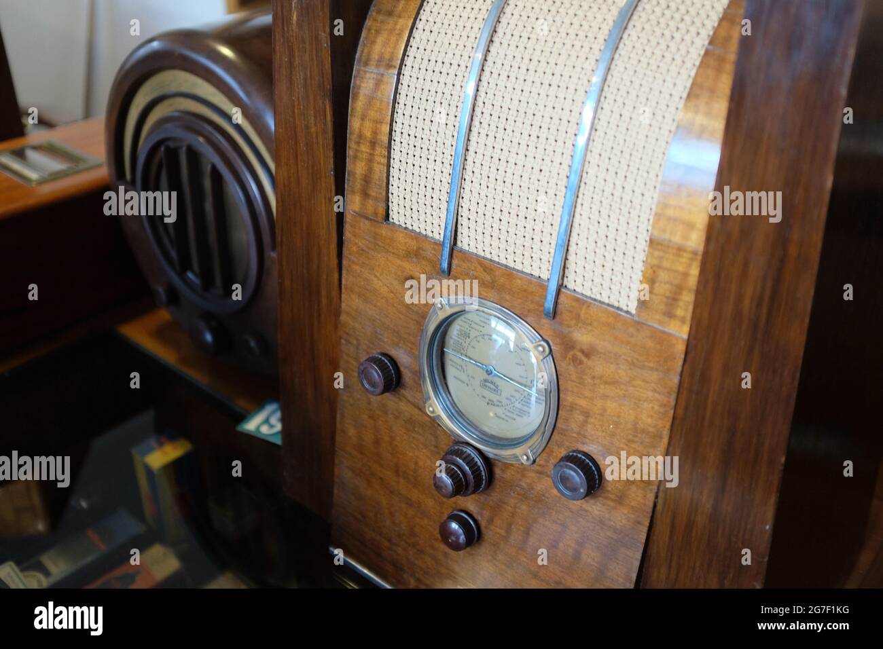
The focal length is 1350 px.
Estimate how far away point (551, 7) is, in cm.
91.2
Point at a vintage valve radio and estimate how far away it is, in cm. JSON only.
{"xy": [208, 176], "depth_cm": 122.4}
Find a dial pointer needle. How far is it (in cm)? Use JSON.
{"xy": [492, 371], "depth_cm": 98.4}
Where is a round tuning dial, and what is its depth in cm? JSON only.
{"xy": [462, 472], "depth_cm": 99.6}
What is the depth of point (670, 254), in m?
0.859
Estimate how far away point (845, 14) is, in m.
0.775
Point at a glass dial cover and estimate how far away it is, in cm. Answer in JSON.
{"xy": [488, 379], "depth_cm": 99.0}
